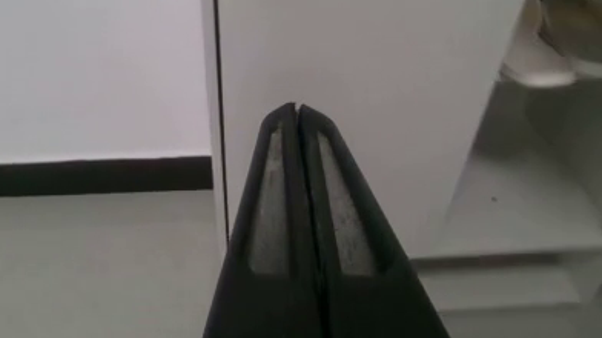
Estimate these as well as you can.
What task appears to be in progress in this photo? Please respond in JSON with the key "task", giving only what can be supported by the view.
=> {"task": "possibly opening or closing a cabinet door, though a single photo does not make this certain"}
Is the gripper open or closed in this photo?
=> Closed, with the tips together
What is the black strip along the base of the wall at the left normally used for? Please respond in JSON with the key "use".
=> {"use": "covering and protecting the bottom of the wall where it meets the floor"}
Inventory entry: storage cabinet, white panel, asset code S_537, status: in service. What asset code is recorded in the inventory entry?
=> S_537
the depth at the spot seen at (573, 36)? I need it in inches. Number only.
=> 23.7
